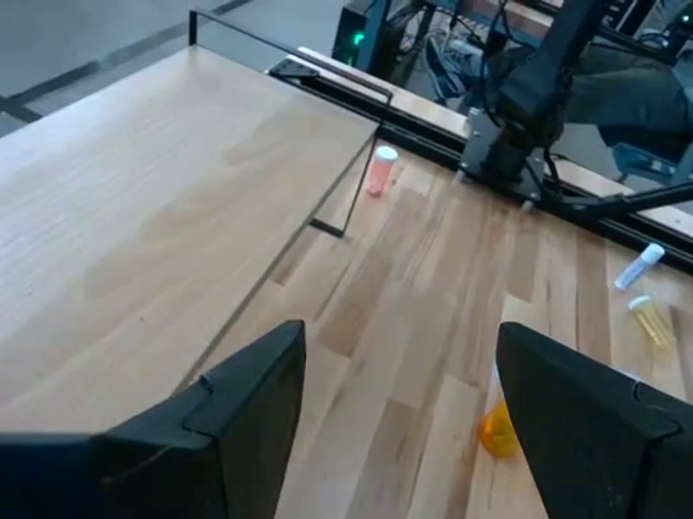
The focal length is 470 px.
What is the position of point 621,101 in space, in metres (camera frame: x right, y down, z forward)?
(1.001, -0.575, 1.645)

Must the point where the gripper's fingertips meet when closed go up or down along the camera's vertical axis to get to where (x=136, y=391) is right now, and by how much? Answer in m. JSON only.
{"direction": "down", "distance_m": 0.042}

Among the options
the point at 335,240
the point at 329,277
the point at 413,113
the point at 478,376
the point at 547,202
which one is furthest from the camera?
the point at 413,113

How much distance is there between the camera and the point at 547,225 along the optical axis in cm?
65.9

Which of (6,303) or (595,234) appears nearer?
(6,303)

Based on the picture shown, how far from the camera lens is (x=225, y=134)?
37.4 centimetres

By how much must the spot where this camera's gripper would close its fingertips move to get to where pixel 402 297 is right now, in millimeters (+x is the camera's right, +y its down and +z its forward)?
(45, 21, 392)

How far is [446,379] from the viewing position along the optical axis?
442 millimetres

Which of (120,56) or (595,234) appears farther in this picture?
(120,56)

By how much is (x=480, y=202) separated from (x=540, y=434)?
23.84 inches

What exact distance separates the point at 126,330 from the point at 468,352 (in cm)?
33.4

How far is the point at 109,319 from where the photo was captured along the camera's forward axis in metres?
0.24

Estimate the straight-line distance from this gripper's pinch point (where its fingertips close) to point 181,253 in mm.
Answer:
209

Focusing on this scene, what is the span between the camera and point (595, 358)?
1.659 feet

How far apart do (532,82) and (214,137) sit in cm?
43.5

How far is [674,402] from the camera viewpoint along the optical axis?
0.214ft

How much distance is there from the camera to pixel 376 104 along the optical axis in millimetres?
739

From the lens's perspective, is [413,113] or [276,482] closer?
[276,482]

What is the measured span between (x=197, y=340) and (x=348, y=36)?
211.7 centimetres

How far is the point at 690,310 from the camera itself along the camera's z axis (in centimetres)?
60.3

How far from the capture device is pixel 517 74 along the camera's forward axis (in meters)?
0.61

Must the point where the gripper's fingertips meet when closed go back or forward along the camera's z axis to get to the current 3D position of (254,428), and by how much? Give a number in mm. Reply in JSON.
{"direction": "back", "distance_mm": 38}

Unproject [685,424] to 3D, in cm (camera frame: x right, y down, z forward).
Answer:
(4.5, 2.2, 5.9)

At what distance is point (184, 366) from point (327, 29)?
3212 mm

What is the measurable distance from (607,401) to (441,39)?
8.372 ft

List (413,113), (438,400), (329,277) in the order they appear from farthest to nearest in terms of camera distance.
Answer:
(413,113), (329,277), (438,400)

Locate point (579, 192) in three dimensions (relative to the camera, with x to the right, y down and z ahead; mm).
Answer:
(360, -103, 702)
